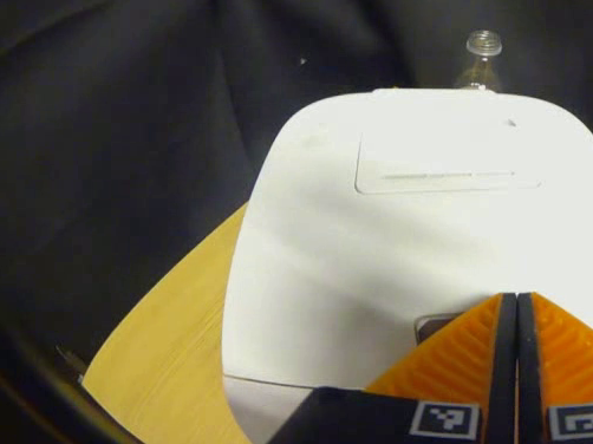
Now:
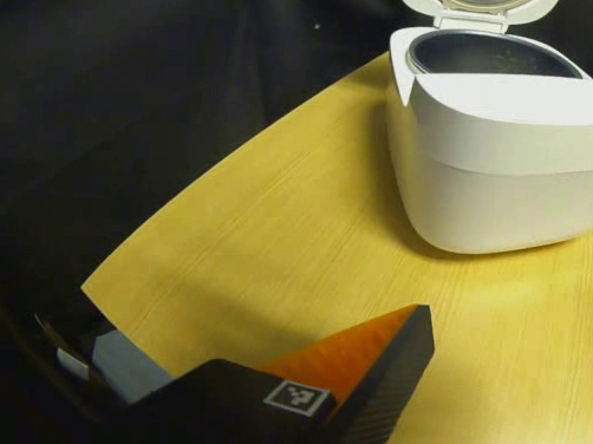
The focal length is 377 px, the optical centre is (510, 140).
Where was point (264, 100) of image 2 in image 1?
[253, 148]
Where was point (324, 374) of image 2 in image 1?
on the gripper
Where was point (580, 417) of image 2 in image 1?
out of view
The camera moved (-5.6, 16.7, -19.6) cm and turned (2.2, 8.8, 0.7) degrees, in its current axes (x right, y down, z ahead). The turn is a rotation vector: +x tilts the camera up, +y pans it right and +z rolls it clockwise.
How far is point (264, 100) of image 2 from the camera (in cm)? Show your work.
Match in image 1: (253, 148)
Lens distortion: too large to triangulate
Depth ≈ 81.0 cm
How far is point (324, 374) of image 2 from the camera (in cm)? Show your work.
Match in image 1: it moves with the camera, so can't triangulate
Depth ≈ 8.4 cm
